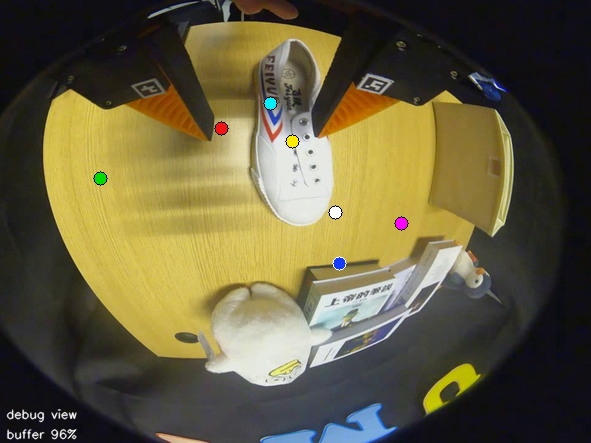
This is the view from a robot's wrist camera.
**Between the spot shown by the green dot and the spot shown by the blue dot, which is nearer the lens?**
the spot shown by the green dot

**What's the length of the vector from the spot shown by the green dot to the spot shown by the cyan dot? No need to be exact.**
0.23 meters

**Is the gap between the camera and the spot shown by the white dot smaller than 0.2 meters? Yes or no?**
no

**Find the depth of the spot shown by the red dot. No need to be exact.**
0.19 meters

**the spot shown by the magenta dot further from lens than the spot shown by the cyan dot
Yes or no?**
yes

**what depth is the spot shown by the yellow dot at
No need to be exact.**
0.18 meters

